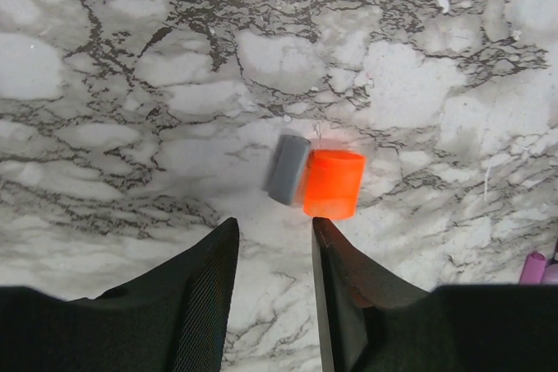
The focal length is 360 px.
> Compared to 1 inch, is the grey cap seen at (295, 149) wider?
nope
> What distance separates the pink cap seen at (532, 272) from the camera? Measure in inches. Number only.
11.5
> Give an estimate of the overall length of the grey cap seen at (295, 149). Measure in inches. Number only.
1.2
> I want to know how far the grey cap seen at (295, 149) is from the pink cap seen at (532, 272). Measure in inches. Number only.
10.0
